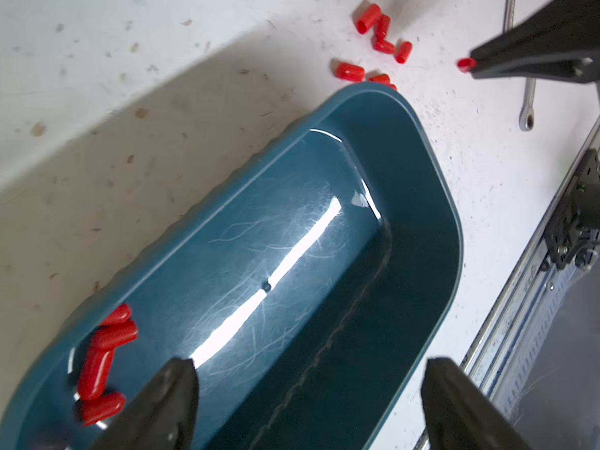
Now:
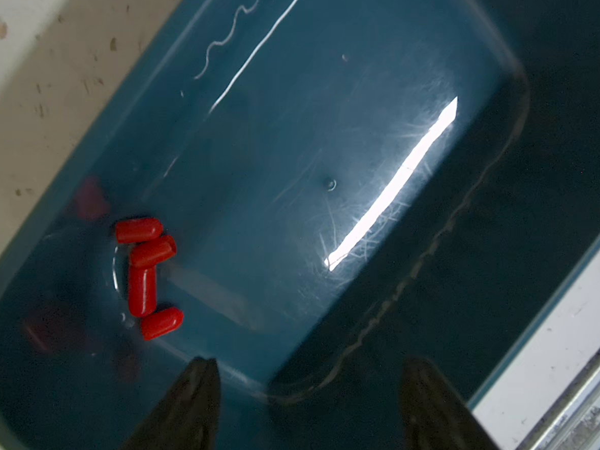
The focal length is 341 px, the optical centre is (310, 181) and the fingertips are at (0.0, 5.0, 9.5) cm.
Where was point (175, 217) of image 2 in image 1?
[142, 304]
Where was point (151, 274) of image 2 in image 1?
[110, 355]
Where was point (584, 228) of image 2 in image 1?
[420, 331]
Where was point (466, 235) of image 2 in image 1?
[351, 334]
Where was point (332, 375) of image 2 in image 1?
out of view
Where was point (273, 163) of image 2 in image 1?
[229, 267]
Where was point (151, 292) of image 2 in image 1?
[104, 374]
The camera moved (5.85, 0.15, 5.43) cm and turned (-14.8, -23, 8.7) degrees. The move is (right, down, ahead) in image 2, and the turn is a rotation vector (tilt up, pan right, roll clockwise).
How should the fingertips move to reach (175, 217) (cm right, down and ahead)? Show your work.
Match in image 1: (142, 304)
Lens distortion: small
Corrected for the turn = (142, 304) rotated by (14.8, 23, -8.7) degrees = (307, 214)
Disparity in x = 307 − 175 = 132 px
Pixels from centre = 307 − 310 = -3 px
Depth = (focal length × move right − pixels from centre × move ahead) ÷ disparity = (341 × 5.85 − (-3) × 5.43) ÷ 132 = (1994.85 − (-16.29)) ÷ 132 = 2011.14 ÷ 132 = 15.2 cm
Right of the camera = (x − centre x) × depth ÷ focal length = (175 − 310) × 15.2 ÷ 341 = -6.0 cm
Down from the camera = (y − centre y) × depth ÷ focal length = (217 − 181) × 15.2 ÷ 341 = 1.6 cm
From the fingertips = (right, down, depth) − fingertips = (-6.0, 1.6, 15.2) − (0.0, 5.0, 9.5) = (-6.0, -3.4, 5.7) cm
Would closing now pinch that exact spot? no
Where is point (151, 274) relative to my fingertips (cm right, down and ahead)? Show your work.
Match in image 1: (110, 355)
Lens distortion: small
Corrected for the turn = (110, 355) rotated by (14.8, 23, -8.7) degrees = (291, 254)
Disparity in x = 291 − 151 = 140 px
Pixels from centre = 291 − 310 = -19 px
Depth = (focal length × move right − pixels from centre × move ahead) ÷ disparity = (341 × 5.85 − (-19) × 5.43) ÷ 140 = (1994.85 − (-103.17)) ÷ 140 = 2098.02 ÷ 140 = 15.0 cm
Right of the camera ≈ -7.0 cm
Down from the camera ≈ 3.8 cm
From the fingertips = (right, down, depth) − fingertips = (-7.0, 3.8, 15.0) − (0.0, 5.0, 9.5) = (-7.0, -1.2, 5.5) cm
Would closing now pinch that exact spot? no
